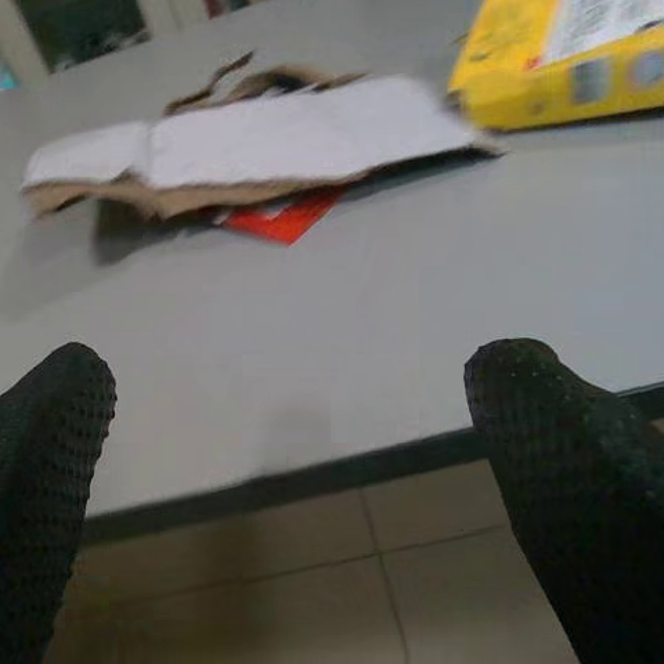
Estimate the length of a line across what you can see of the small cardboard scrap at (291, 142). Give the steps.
True size ≈ 22.0 cm
Edge pixels: (25, 196), (450, 111)
Size in pixels = √((450 - 25)² + (196 - 111)²) = 433 px
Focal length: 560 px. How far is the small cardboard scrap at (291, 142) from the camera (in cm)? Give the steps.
Depth = focal length × true size / size in pixels = 560 × 22.0 / 433 = 28.5 cm
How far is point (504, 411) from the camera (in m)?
0.087
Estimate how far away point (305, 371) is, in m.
0.193
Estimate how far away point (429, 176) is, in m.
0.259
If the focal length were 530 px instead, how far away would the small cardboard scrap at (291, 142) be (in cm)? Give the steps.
Depth = focal length × true size / size in pixels = 530 × 22.0 / 433 = 26.9 cm
